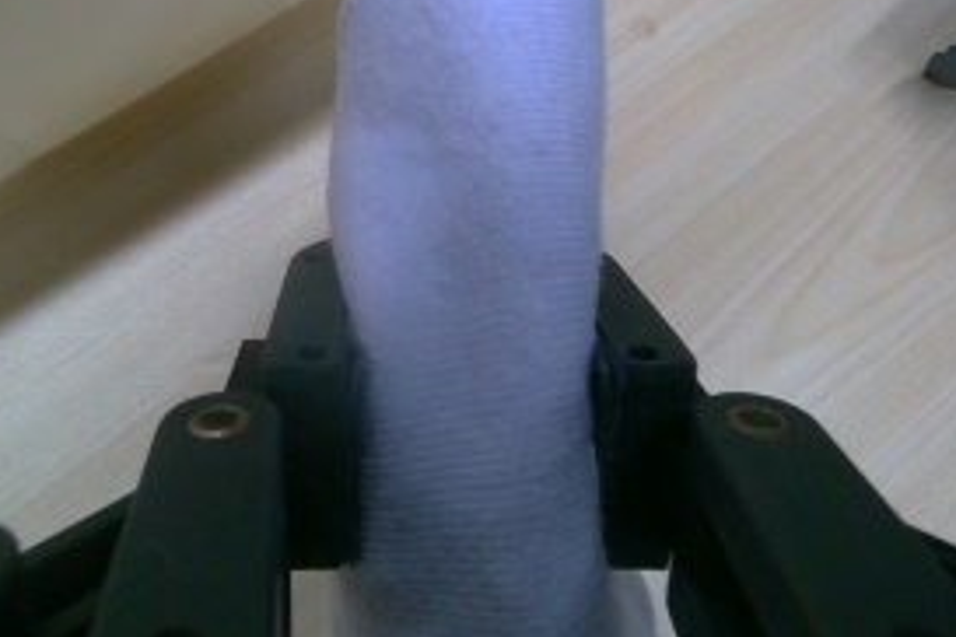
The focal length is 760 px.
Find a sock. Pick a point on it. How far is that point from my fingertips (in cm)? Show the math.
Where the fingertips would meet: at (439, 302), depth ≈ 11.4 cm
Sock: at (481, 589), depth ≈ 7.9 cm
Ahead = object depth - fingertip depth = 7.9 - 11.4 = -3.5 cm
Right of the fingertips ≈ 0.2 cm
Down from the fingertips ≈ 2.8 cm
Distance = √(ahead² + right² + down²) = √((-3.5)² + 0.2² + 2.8²) = 4.5 cm
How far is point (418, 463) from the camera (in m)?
0.081
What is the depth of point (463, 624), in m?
0.080
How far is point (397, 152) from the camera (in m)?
0.085
